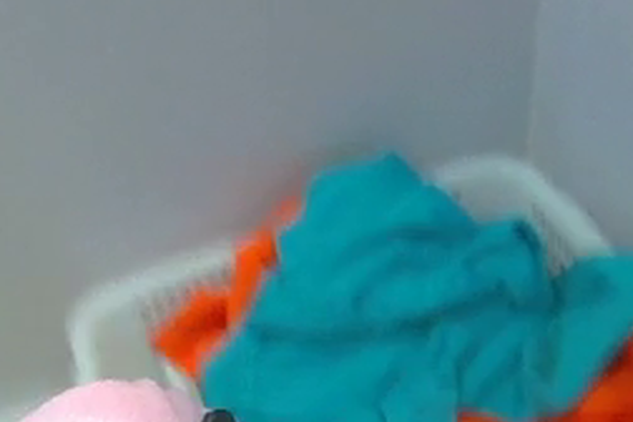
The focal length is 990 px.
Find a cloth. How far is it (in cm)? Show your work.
Location: (403, 315)
Endpoints: (269, 275), (585, 392)
Apparent span = √((585 − 269)² + (392 − 275)²) = 337 px
True span ≈ 21.3 cm
Distance from the camera = focal length × true span / apparent span = 990 × 21.3 / 337 = 62.6 cm
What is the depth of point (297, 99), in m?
0.640
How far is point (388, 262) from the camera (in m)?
0.647
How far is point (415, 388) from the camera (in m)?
0.638
